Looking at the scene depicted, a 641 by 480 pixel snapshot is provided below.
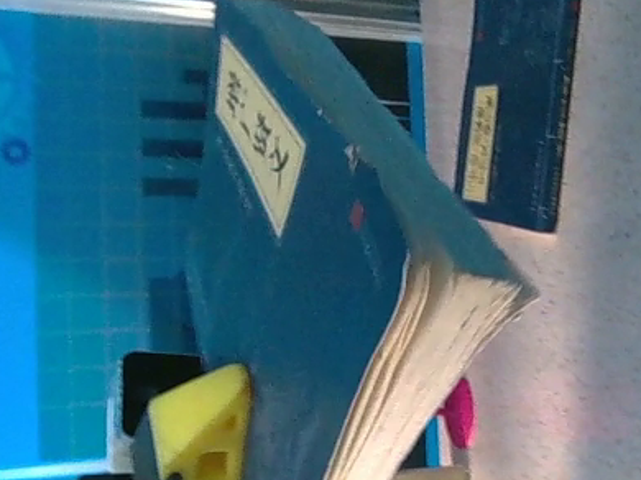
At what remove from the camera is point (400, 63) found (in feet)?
2.614

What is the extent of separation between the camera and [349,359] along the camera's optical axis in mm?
131

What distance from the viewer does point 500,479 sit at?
517 mm

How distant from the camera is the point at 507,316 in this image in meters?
0.119

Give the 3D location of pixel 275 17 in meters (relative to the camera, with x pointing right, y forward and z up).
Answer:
(-0.015, 0.227, 0.074)

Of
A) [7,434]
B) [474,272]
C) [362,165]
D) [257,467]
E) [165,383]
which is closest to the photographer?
[474,272]

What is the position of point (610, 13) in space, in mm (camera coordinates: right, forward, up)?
(176, 389, 137)

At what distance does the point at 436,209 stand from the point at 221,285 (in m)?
0.133

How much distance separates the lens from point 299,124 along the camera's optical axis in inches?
6.93

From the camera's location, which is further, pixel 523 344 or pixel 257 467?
pixel 523 344

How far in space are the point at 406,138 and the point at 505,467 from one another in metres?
0.428

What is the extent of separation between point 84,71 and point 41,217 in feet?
0.540

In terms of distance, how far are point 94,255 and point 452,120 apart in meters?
0.395

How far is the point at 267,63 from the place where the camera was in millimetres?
204

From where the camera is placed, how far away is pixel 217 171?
0.846 feet

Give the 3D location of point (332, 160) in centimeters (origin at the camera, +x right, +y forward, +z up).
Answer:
(0.3, 15.5, 1.9)

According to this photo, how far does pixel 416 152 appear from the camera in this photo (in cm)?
15.5

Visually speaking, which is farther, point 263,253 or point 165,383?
point 165,383

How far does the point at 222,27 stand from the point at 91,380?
522mm

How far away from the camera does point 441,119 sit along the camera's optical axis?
0.670m

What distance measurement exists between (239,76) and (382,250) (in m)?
0.126

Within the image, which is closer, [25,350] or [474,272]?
[474,272]

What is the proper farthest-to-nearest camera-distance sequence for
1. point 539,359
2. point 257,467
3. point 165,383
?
1. point 539,359
2. point 165,383
3. point 257,467
